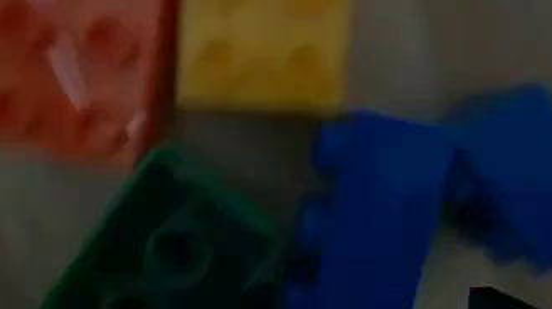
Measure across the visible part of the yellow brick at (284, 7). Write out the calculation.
Real size ≈ 3.3 cm
Opposite edges: (181, 3), (351, 11)
Apparent size = √((351 − 181)² + (11 − 3)²) = 170 px
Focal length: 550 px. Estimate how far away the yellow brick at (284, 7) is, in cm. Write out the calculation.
Distance = focal length × real size ÷ apparent size = 550 × 3.3 ÷ 170 = 10.7 cm
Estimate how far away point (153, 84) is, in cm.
10.8
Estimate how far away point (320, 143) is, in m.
0.103
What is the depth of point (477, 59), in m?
0.130
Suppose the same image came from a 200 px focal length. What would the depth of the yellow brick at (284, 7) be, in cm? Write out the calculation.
Distance = focal length × real size ÷ apparent size = 200 × 3.3 ÷ 170 = 3.9 cm
